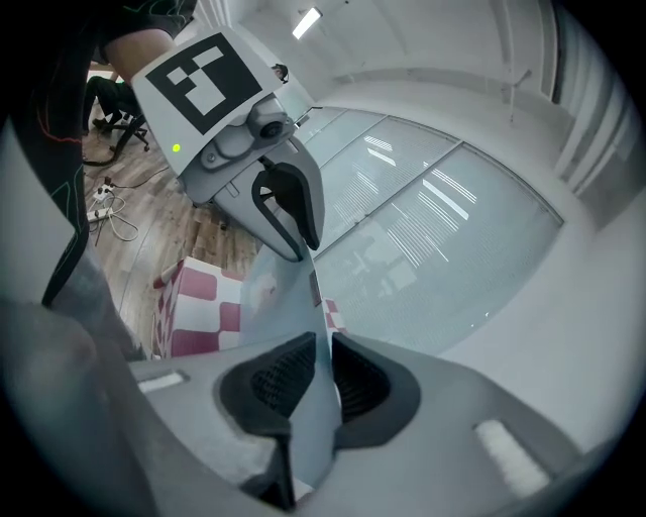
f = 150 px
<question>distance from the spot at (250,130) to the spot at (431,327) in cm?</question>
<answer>about 108.0 centimetres</answer>
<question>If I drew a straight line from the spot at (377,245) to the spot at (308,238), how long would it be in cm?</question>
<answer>about 104.3 centimetres</answer>
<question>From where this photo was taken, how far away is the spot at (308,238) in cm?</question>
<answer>about 15.1 centimetres</answer>
